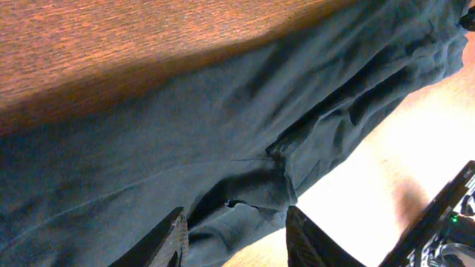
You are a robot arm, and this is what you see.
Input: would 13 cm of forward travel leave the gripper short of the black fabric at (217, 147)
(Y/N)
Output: N
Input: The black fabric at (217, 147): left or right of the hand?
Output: left
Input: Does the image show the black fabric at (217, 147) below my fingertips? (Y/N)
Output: N
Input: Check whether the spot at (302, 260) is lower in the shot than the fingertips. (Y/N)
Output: Y
